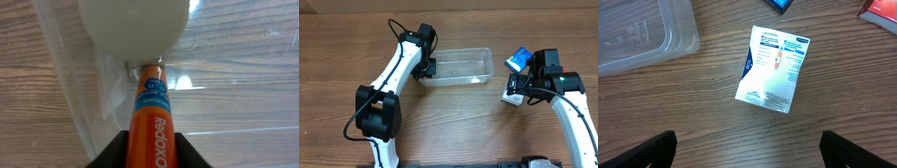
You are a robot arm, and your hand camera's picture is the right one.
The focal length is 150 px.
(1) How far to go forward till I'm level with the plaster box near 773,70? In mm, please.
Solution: 126 millimeters.
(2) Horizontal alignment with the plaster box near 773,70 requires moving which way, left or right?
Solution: Right.
